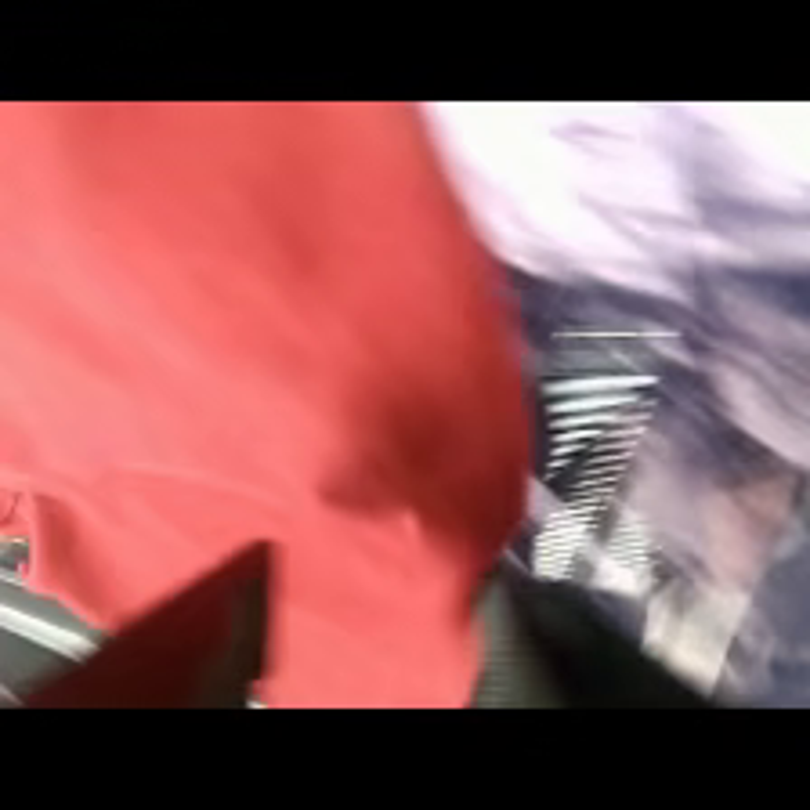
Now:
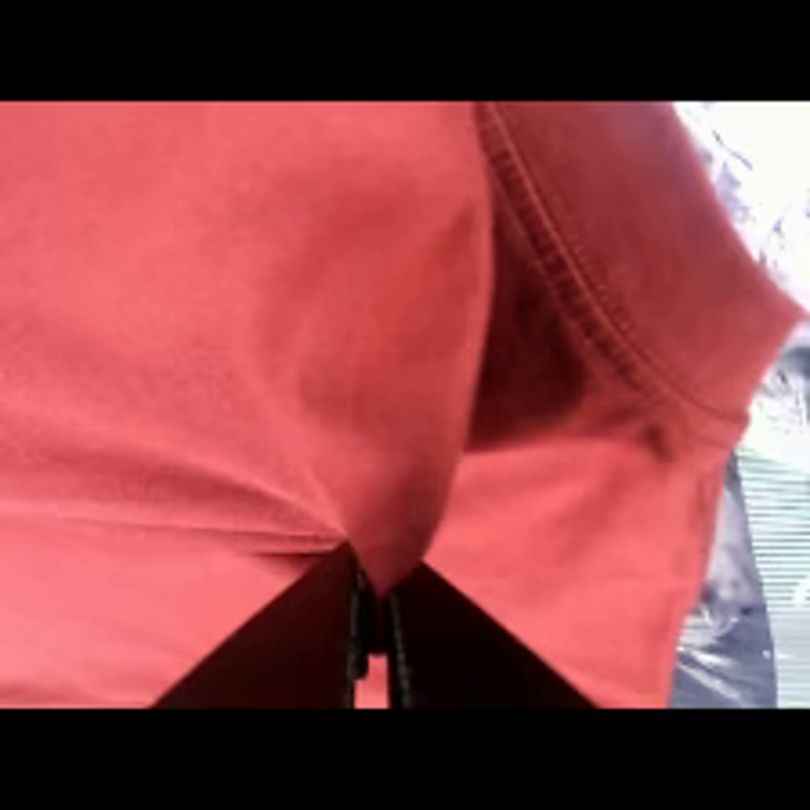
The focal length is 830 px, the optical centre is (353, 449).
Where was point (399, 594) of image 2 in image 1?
on the gripper
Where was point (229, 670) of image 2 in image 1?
on the gripper
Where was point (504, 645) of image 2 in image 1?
on the gripper
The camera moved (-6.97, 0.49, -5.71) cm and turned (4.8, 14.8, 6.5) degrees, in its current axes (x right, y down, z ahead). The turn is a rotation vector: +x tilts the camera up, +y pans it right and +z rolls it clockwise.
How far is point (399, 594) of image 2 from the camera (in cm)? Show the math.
Same point in image 1: it moves with the camera, so can't triangulate
Depth by eye ≈ 13.6 cm
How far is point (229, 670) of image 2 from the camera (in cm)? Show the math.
Same point in image 1: it moves with the camera, so can't triangulate
Depth by eye ≈ 10.4 cm
